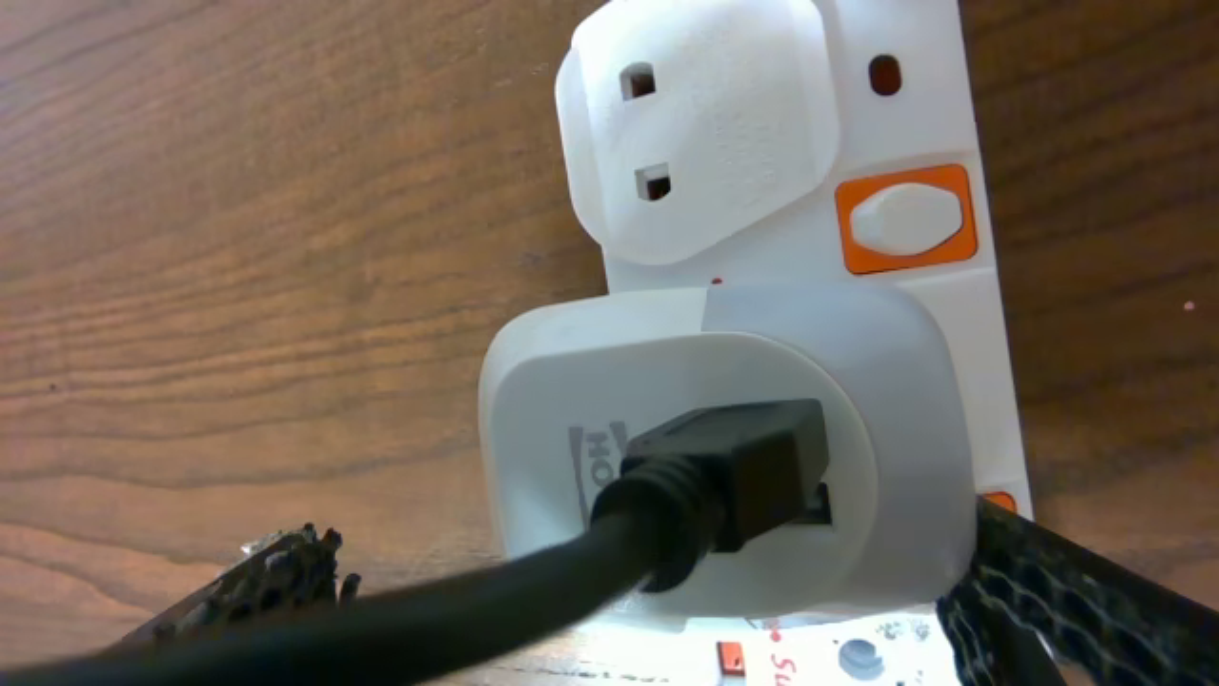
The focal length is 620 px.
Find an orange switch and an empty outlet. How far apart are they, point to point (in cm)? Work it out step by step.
Orange switch: pixel (909, 214), depth ≈ 9.9 cm
Empty outlet: pixel (705, 124), depth ≈ 10.5 cm
Offset in the image plane ≈ 3.6 cm
Depth offset = 10.5 - 9.9 = 0.6 cm
Distance = √(offset in the image plane² + depth offset²) = √(3.6² + 0.6²) = 3.6 cm
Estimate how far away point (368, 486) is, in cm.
17.7
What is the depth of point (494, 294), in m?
0.157
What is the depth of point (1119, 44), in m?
0.107
